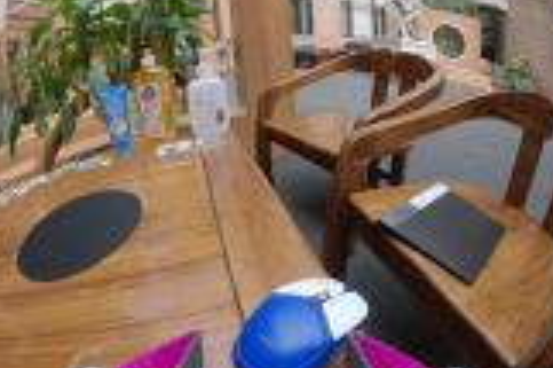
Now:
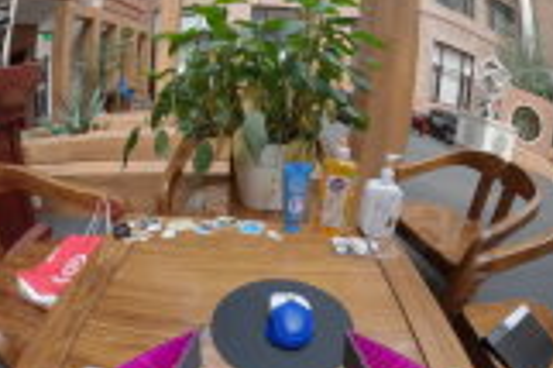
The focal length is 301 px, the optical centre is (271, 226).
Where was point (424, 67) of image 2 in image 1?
[331, 5]
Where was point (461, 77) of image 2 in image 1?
[374, 8]
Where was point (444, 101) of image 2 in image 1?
[359, 34]
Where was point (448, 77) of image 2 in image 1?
[359, 11]
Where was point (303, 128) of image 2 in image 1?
hidden
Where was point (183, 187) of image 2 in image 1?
hidden
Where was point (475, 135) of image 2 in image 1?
hidden
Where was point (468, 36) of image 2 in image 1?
out of view
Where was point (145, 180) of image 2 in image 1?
hidden
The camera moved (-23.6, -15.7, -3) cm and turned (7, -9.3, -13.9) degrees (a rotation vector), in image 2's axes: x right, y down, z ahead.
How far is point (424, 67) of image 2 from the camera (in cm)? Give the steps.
Match in image 1: (331, 5)
Lens distortion: too large to triangulate
Depth ≈ 569.7 cm
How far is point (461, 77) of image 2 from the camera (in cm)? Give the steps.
Match in image 1: (374, 8)
Lens distortion: too large to triangulate
Depth ≈ 566.5 cm
